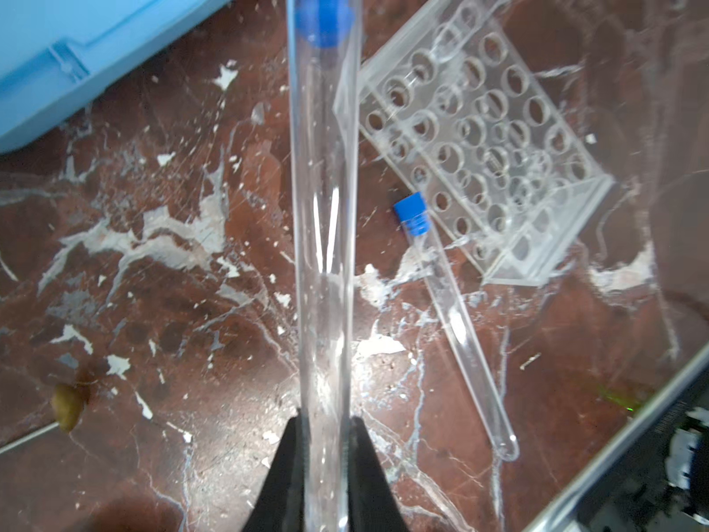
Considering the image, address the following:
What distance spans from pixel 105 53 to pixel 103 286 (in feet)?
0.324

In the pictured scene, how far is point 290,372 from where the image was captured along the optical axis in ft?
0.515

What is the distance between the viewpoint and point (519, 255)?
20.3cm

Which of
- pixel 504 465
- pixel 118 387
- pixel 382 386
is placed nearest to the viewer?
pixel 118 387

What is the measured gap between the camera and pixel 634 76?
0.782 feet

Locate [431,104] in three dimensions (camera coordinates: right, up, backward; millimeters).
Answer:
(45, 90, -183)

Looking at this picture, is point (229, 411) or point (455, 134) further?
point (455, 134)

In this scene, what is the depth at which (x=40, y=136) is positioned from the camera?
0.397ft

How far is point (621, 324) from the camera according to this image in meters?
0.233

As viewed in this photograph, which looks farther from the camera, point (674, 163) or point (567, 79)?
point (674, 163)

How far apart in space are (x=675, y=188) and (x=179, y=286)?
0.355m

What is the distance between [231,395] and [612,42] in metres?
0.337

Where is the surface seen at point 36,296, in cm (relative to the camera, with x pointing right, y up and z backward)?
(-14.3, -1.3, -12.1)

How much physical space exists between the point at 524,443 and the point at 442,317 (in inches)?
3.93

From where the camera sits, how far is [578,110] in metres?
0.221

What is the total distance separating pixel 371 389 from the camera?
171 millimetres

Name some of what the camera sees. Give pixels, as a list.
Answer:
- blue-capped test tube [322, 221]
- clear perforated rack [488, 151]

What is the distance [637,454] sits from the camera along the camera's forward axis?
226 millimetres
